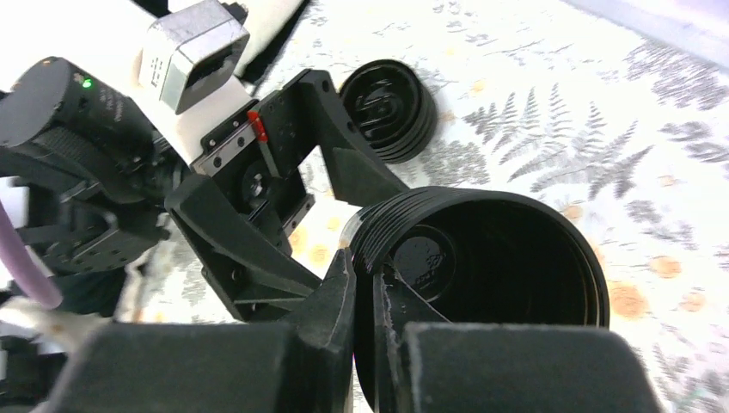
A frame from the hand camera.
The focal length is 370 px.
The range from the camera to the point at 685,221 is 27.0 centimeters.
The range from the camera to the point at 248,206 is 23.0 centimeters.
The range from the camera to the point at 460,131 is 37.3 centimeters.
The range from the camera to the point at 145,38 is 15.8 centimeters.
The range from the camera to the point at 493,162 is 34.9 centimeters.
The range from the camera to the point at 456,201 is 11.7 centimeters.
